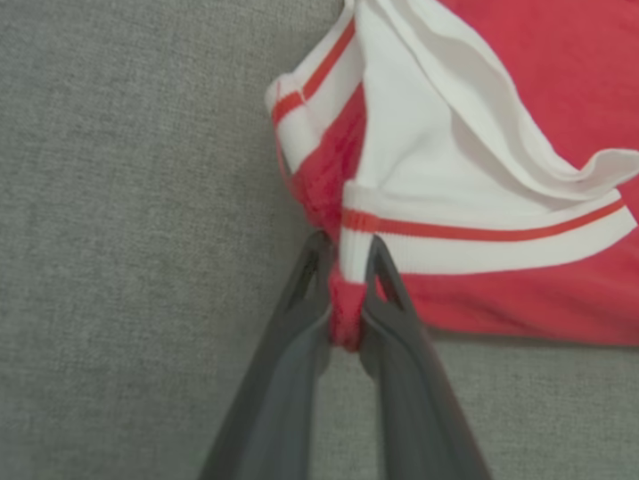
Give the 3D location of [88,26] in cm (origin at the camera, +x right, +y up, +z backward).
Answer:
(-7.3, 6.8, -13.6)

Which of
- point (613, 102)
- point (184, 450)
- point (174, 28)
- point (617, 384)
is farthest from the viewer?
point (613, 102)

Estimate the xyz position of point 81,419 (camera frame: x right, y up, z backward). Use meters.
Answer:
(-0.060, -0.046, -0.112)

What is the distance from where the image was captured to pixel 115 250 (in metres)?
0.122

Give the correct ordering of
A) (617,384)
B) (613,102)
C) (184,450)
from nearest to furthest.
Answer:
(184,450) < (617,384) < (613,102)

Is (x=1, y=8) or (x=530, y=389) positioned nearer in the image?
(x=1, y=8)

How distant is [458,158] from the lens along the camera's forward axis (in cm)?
14.8

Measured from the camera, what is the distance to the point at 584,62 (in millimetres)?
218

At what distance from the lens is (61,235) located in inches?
4.68

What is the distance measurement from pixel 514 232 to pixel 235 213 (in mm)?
98

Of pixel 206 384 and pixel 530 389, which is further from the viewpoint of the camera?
pixel 530 389

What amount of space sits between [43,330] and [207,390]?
45mm

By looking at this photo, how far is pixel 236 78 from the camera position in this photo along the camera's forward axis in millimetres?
147

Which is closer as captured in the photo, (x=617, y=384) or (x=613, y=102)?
(x=617, y=384)

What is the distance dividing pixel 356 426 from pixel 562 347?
0.088m

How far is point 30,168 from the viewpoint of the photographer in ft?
0.394

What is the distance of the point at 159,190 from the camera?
12.9 centimetres

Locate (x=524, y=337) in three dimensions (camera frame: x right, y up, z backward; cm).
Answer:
(7.6, -3.6, -15.9)

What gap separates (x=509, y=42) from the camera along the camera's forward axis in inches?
7.86

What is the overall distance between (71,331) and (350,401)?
81mm

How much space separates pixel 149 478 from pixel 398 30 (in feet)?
0.495

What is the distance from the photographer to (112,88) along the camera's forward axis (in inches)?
5.23

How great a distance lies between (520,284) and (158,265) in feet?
0.393
